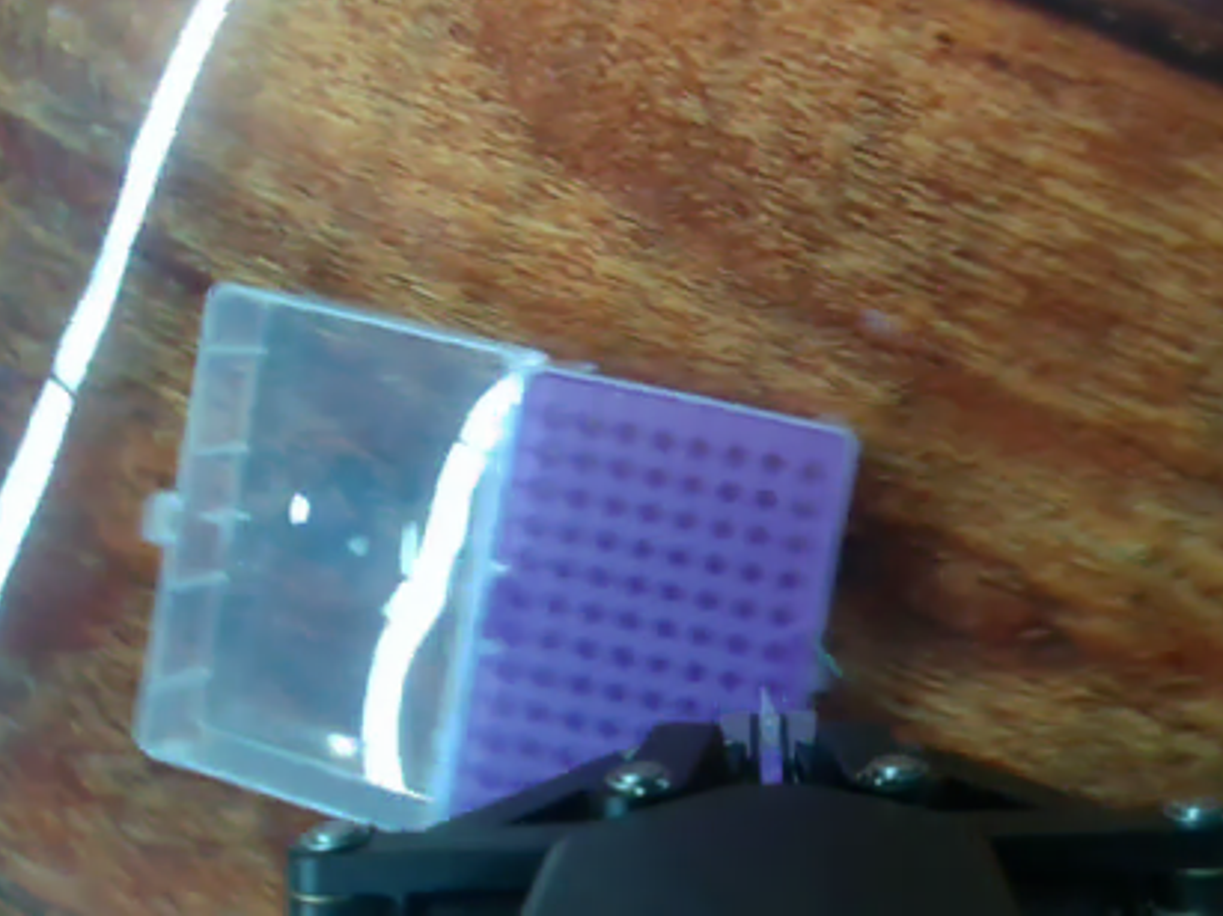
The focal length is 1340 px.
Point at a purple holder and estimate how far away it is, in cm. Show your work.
Pixel: (668, 542)
Edges: (493, 587), (818, 649)
Span in the image = √((818 - 493)² + (649 - 587)²) = 331 px
Actual span ≈ 8.0 cm
Depth = focal length × actual span / span in the image = 1340 × 8.0 / 331 = 32.4 cm
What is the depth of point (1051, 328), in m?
0.361
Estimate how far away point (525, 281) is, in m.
0.367
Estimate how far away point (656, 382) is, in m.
0.367
